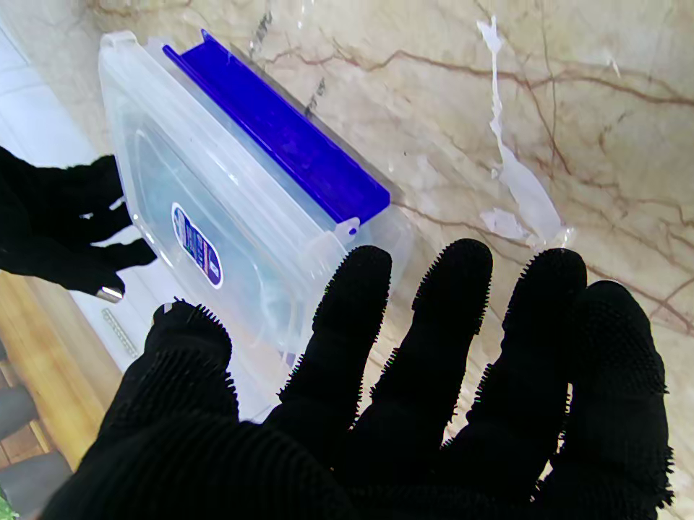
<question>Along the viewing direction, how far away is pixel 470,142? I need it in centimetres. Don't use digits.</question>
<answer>sixteen centimetres</answer>
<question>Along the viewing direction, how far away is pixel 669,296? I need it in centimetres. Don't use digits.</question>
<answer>thirteen centimetres</answer>
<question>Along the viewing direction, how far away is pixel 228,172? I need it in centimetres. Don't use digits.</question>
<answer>eighteen centimetres</answer>
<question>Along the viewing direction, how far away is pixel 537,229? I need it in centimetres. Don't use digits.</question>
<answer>sixteen centimetres</answer>
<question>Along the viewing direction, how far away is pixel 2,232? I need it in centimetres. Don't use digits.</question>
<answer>twenty-five centimetres</answer>
